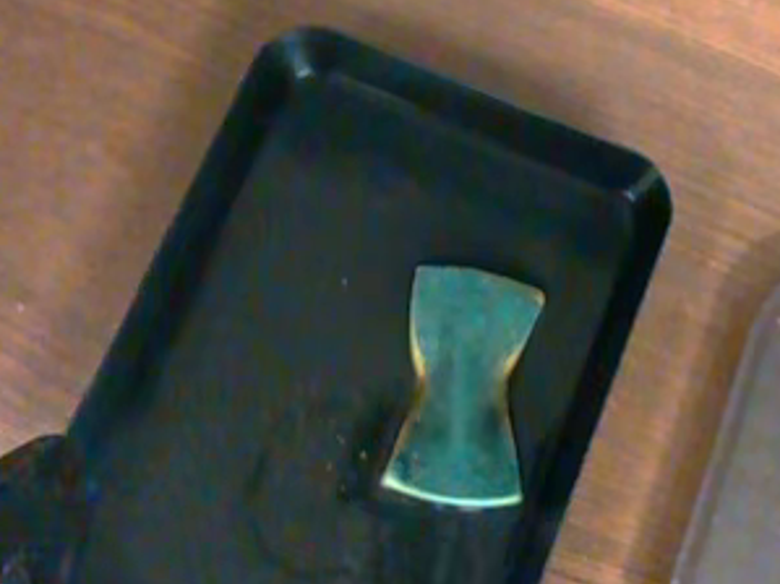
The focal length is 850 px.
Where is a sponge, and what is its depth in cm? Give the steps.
Pixel: (465, 389)
Edges: (448, 504), (485, 273)
Size in pixels = √((485 − 448)² + (504 − 273)²) = 234 px
Physical size ≈ 9.6 cm
Distance = focal length × physical size ÷ size in pixels = 850 × 9.6 ÷ 234 = 34.9 cm
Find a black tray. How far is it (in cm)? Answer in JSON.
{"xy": [194, 308], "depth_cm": 37.2}
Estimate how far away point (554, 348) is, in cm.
37.8
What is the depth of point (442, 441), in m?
0.34
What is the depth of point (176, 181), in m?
0.39
